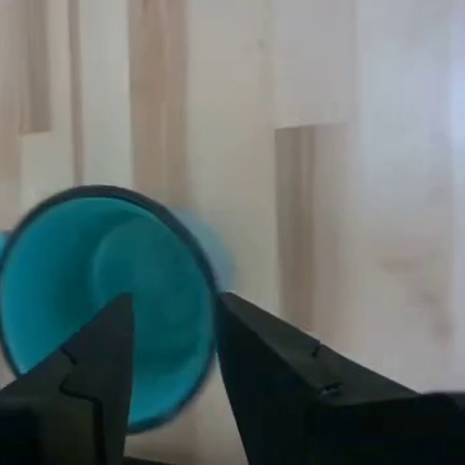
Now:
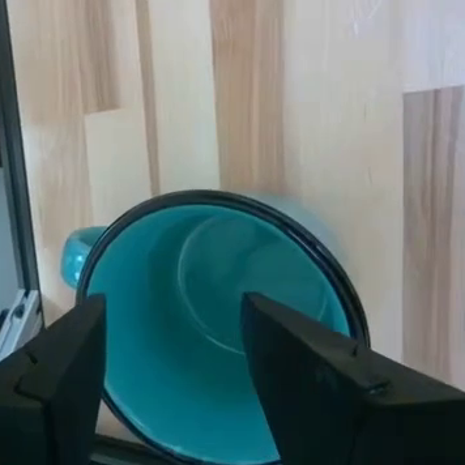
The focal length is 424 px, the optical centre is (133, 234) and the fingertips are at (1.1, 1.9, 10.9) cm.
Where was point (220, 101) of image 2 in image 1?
[135, 129]
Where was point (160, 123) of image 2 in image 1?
[85, 145]
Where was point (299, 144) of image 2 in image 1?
[198, 165]
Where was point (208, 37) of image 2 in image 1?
[127, 77]
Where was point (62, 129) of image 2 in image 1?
out of view
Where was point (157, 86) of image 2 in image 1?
[83, 114]
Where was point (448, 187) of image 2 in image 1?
[310, 204]
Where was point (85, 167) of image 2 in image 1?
[18, 182]
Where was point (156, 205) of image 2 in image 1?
[73, 194]
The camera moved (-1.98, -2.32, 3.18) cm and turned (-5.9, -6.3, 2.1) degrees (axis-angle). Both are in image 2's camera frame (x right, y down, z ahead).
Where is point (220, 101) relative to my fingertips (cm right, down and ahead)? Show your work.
Match in image 1: (135, 129)
Lens distortion: small
Without the rotation = (135, 129) rotated by (5.9, 6.3, -2.1) degrees = (178, 80)
Parallax in x = 178 - 220 = -42 px
Pixels from centre = 178 - 133 = 45 px
Depth = (focal length · move right - pixels from centre · move ahead) / parallax = (424 · (-1.98) - 45 · 3.18) / (-42) = (-839.52 - 143.1) / (-42) = -982.62 / (-42) = 23.4 cm
Right of the camera = (x - centre x) · depth / focal length = (220 - 133) · 23.4 / 424 = 4.8 cm
Down from the camera = (y - centre y) · depth / focal length = (101 - 234) · 23.4 / 424 = -7.3 cm
From the fingertips = (right, down, depth) - fingertips = (4.8, -7.3, 23.4) - (1.1, 1.9, 10.9) = (3.7, -9.2, 12.5) cm
Between the fingers? no
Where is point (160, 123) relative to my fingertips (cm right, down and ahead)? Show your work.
Match in image 1: (85, 145)
Lens distortion: small
Without the rotation = (85, 145) rotated by (5.9, 6.3, -2.1) degrees = (127, 100)
Parallax in x = 127 - 160 = -33 px
Pixels from centre = 127 - 133 = -6 px
Depth = (focal length · move right - pixels from centre · move ahead) / parallax = (424 · (-1.98) - (-6) · 3.18) / (-33) = (-839.52 - (-19.08)) / (-33) = -820.44 / (-33) = 24.9 cm
Right of the camera = (x - centre x) · depth / focal length = (160 - 133) · 24.9 / 424 = 1.6 cm
Down from the camera = (y - centre y) · depth / focal length = (123 - 234) · 24.9 / 424 = -6.5 cm
From the fingertips = (right, down, depth) - fingertips = (1.6, -6.5, 24.9) - (1.1, 1.9, 10.9) = (0.5, -8.4, 14.0) cm
Between the fingers? no
